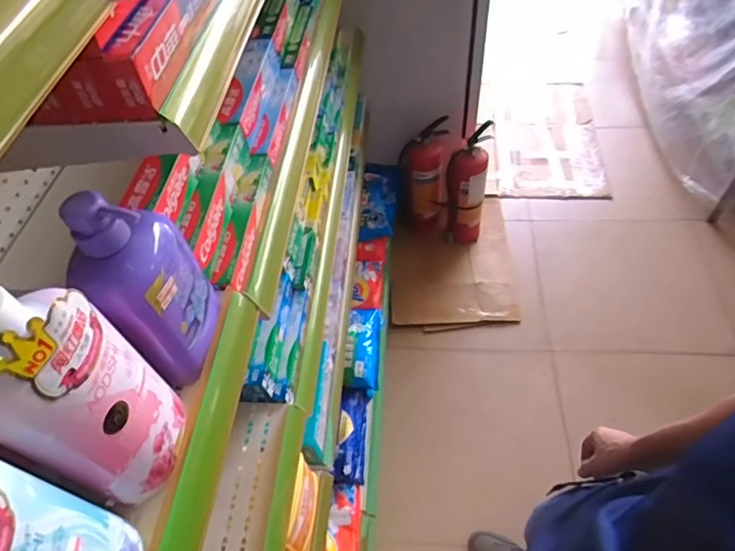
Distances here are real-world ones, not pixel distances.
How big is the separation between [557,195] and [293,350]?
1.613 metres

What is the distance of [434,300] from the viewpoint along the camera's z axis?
1819 mm

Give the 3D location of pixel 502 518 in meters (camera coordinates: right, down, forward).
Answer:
(0.391, 0.702, 1.443)

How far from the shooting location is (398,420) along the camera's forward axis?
5.256ft

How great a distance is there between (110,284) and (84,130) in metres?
0.119

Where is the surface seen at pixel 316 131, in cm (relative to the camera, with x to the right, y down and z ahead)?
(-11.0, -30.8, 107.1)

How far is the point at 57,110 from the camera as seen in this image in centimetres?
36.1

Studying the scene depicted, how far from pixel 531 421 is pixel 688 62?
54.91 inches

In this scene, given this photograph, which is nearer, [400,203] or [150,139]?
[150,139]

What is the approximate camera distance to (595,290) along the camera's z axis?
5.991ft

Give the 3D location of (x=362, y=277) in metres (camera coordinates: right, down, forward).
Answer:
(-0.017, 0.008, 1.728)

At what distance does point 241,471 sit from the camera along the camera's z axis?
69.2 cm

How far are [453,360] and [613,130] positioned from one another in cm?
128.5

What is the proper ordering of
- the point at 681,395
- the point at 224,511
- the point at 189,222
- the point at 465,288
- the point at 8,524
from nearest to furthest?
the point at 8,524 < the point at 189,222 < the point at 224,511 < the point at 681,395 < the point at 465,288

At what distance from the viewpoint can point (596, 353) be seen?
1.646 metres

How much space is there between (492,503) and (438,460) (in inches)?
7.62

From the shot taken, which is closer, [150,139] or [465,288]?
[150,139]

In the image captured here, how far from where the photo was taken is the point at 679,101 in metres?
1.851

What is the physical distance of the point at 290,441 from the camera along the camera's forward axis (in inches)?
28.46

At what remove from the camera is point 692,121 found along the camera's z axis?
1.829 meters

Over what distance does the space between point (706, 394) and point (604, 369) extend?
0.925 ft

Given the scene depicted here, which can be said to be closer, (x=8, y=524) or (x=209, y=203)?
(x=8, y=524)

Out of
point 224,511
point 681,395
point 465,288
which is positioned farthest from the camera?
point 465,288
